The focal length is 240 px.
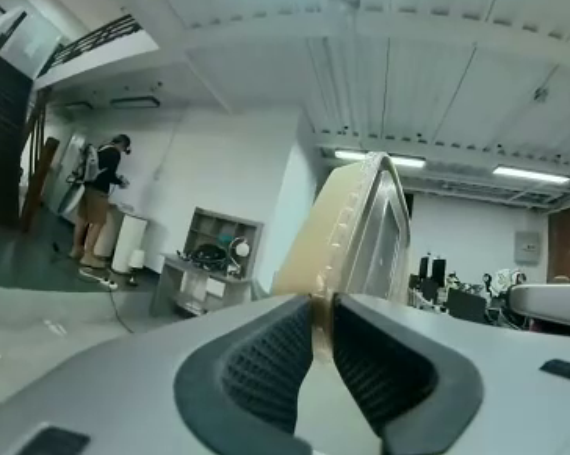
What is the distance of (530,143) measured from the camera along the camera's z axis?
2.252m

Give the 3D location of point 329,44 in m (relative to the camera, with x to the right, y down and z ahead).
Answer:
(0.390, -1.763, 1.844)

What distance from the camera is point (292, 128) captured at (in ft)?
9.883

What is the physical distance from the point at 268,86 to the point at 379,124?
1.675 meters

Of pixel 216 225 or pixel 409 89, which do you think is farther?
pixel 216 225

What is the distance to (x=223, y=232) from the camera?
2.951 metres

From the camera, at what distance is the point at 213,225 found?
300.8 centimetres

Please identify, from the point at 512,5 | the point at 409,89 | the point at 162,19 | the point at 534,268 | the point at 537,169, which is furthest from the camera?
the point at 534,268

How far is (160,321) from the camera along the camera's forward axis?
2.680 m

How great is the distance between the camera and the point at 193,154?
3456 mm

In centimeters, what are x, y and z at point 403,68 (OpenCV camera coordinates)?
(117.6, -159.9, 186.4)

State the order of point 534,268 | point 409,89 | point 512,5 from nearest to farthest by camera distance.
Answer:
point 512,5 → point 409,89 → point 534,268

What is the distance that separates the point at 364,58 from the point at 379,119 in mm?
1163

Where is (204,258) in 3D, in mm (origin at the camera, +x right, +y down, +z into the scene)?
(-867, 348, 2585)

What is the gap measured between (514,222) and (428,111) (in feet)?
13.853

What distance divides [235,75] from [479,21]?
2774mm

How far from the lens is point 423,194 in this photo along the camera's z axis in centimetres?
494.0

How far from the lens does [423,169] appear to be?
411.2 cm

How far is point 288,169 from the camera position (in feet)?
9.901

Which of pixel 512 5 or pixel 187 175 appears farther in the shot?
pixel 187 175

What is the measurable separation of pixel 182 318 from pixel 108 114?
4.834 meters

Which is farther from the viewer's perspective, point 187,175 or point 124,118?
point 124,118

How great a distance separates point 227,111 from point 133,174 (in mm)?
1992
